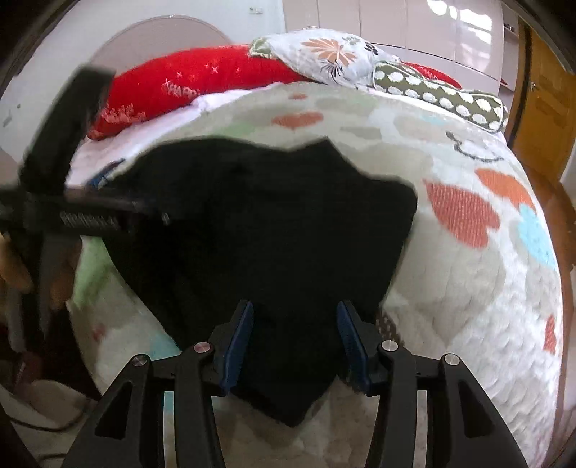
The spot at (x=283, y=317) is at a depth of 4.7 in.
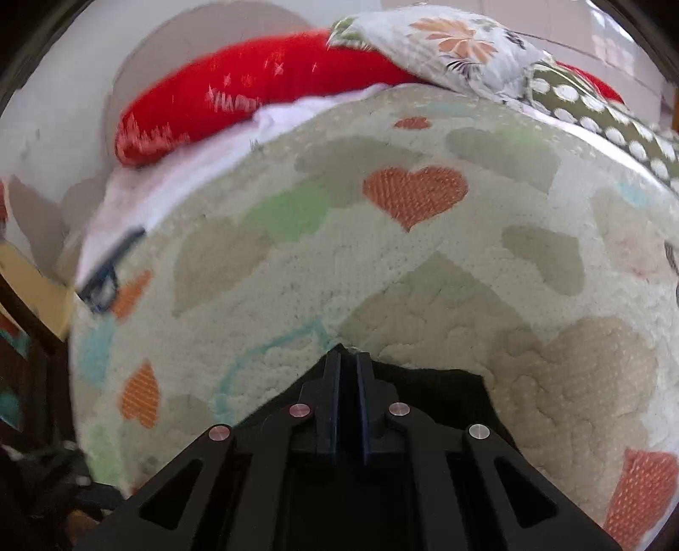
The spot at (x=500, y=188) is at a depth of 7.1 in.
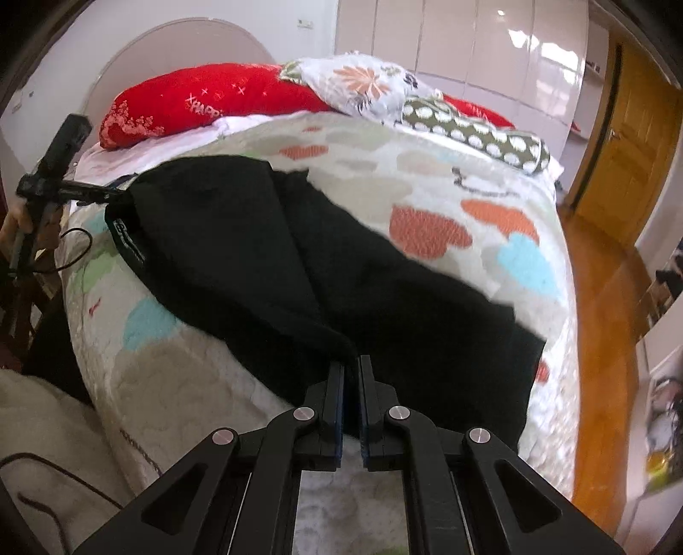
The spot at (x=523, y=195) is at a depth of 14.5 in.
